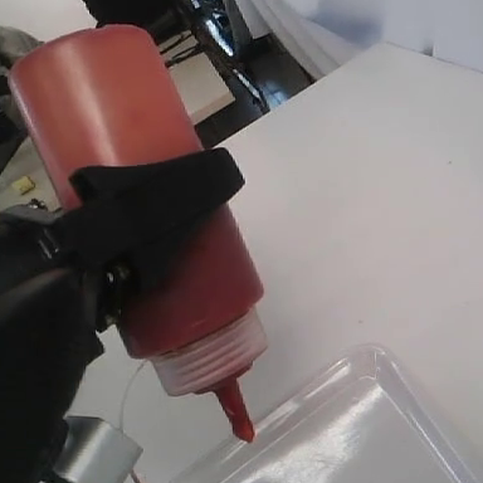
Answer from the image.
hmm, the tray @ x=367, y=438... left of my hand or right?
Right
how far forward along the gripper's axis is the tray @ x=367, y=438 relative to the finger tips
0.20 m
